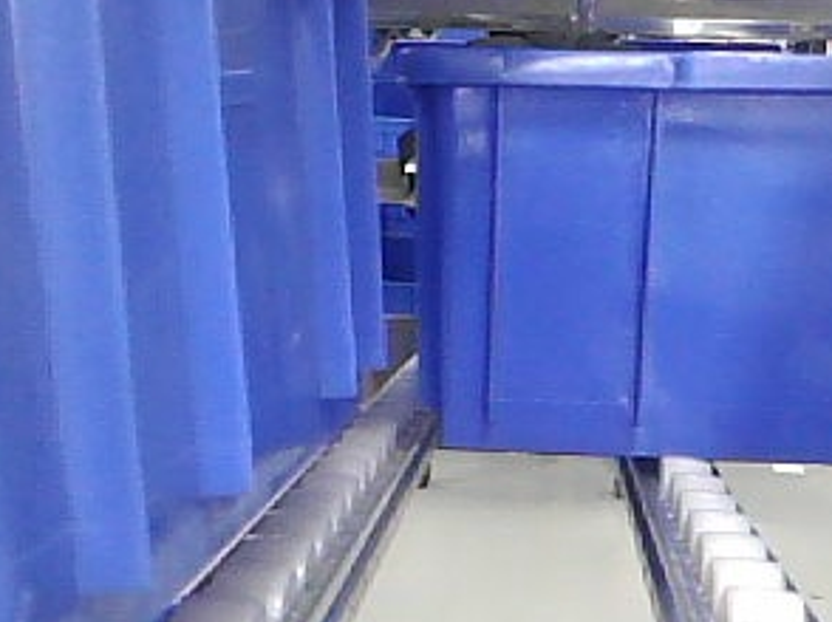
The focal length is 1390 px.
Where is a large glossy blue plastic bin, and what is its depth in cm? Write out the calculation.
Location: (771, 255)
Edges: (812, 458), (826, 60)
Apparent span = √((826 − 812)² + (458 − 60)²) = 398 px
Physical span ≈ 17.4 cm
Distance from the camera = focal length × physical span / apparent span = 1390 × 17.4 / 398 = 60.8 cm
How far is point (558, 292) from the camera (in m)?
0.61
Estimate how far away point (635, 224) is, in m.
0.60
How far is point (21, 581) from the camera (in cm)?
21.4
